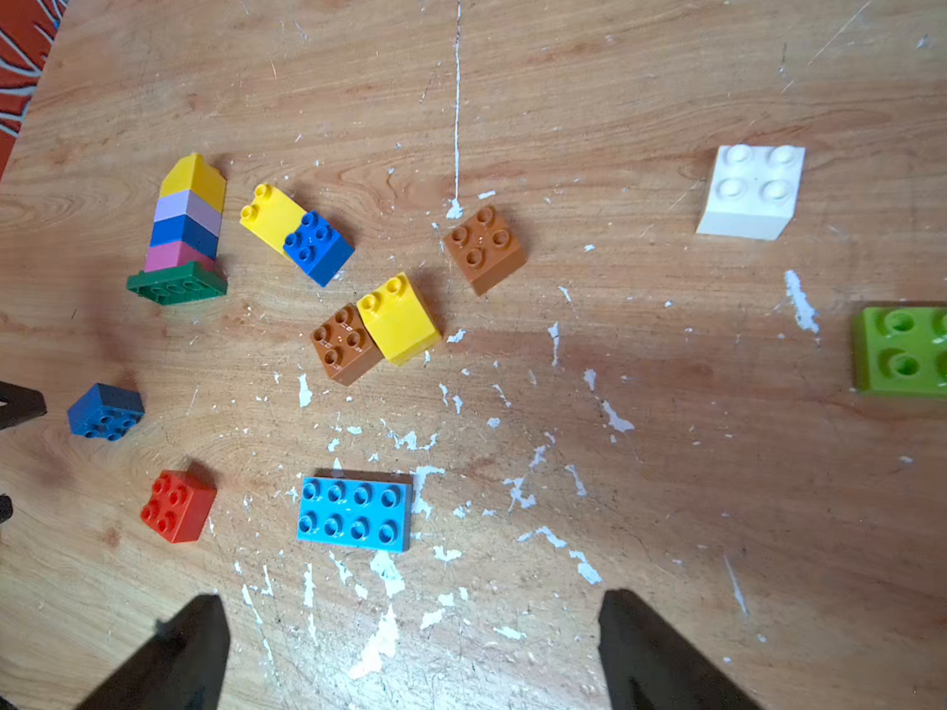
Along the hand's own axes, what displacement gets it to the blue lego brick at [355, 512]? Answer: left: 3 centimeters; down: 8 centimeters; forward: 11 centimeters
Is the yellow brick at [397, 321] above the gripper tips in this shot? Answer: yes
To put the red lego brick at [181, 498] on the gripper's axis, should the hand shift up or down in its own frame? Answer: down
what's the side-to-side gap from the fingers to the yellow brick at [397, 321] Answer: left: 1 centimeter
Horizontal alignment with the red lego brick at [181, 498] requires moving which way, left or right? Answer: left
